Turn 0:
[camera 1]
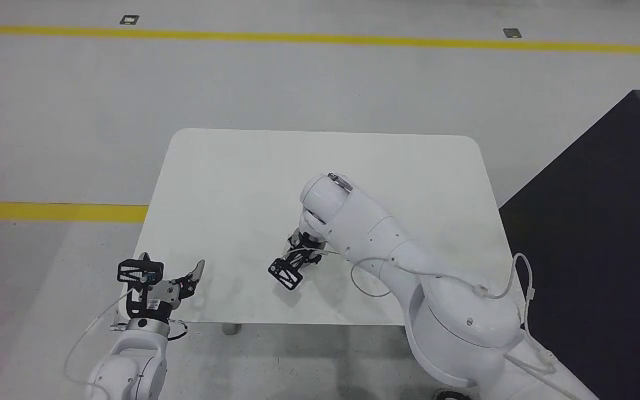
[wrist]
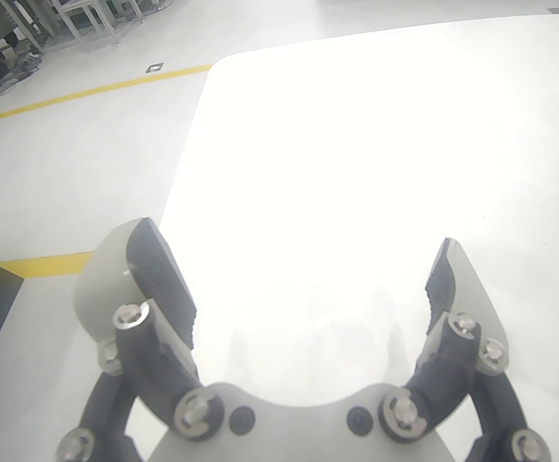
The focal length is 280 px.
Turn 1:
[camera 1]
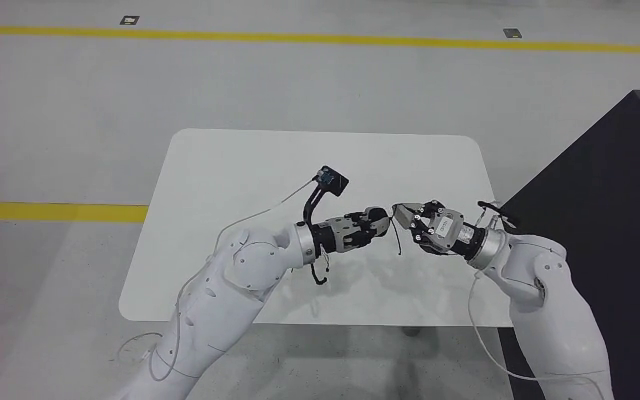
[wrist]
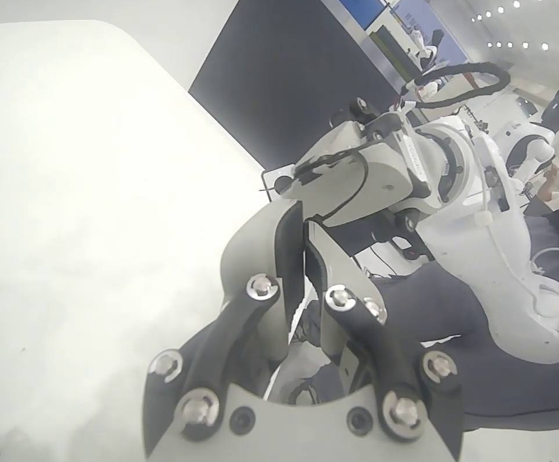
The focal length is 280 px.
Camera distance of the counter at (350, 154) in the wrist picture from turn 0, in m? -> Relative to the camera, the counter at (350, 154) in the wrist picture from turn 0 sits at a depth of 0.301 meters.
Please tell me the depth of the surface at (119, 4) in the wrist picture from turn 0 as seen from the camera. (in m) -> The distance from the camera to the surface at (119, 4) in the wrist picture from turn 0 is 2.977 meters.
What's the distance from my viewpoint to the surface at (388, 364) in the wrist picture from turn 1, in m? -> As far as I can tell, the surface at (388, 364) in the wrist picture from turn 1 is 0.067 meters from the camera.
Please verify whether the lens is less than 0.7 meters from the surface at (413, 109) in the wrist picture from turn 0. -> yep
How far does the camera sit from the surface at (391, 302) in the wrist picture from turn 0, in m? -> The surface at (391, 302) in the wrist picture from turn 0 lies at roughly 0.203 meters from the camera.
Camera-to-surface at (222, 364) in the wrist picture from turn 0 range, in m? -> The surface at (222, 364) in the wrist picture from turn 0 sits 0.206 meters from the camera.
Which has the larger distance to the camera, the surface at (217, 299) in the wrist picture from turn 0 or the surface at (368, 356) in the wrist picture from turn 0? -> Of the surface at (217, 299) in the wrist picture from turn 0 and the surface at (368, 356) in the wrist picture from turn 0, the one with the larger depth is the surface at (217, 299) in the wrist picture from turn 0.
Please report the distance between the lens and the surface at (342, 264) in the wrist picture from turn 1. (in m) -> The camera's distance to the surface at (342, 264) in the wrist picture from turn 1 comes out to 0.102 meters.
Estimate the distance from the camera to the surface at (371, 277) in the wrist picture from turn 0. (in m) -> Looking through the camera, the surface at (371, 277) in the wrist picture from turn 0 is about 0.218 meters away.
